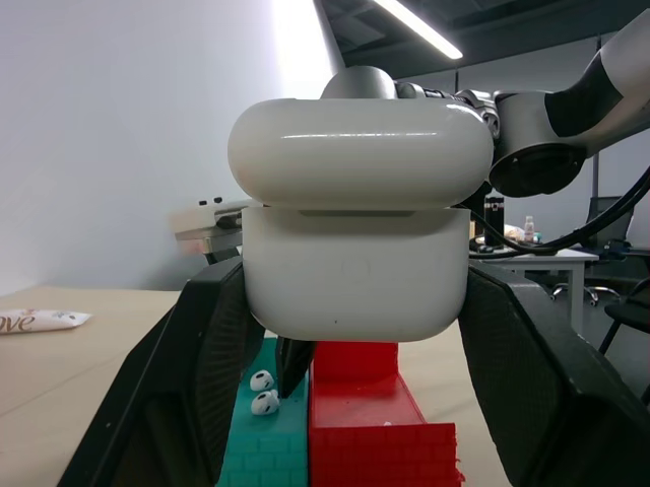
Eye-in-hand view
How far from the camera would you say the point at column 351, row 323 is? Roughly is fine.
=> 8 centimetres
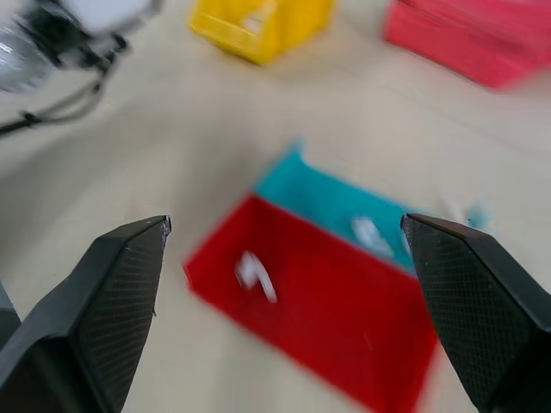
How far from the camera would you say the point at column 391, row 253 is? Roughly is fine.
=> 25 centimetres
